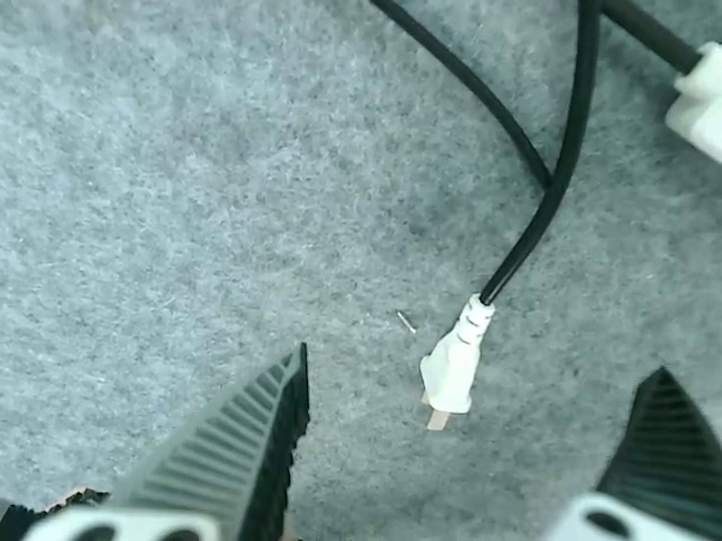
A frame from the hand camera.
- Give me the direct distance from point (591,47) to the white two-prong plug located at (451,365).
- About 0.098 m.
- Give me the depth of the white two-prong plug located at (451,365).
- About 0.165 m.
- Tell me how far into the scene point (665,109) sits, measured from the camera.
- About 0.137 m.
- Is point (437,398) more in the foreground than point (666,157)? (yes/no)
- No.
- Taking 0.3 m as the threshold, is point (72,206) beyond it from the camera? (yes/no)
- No.
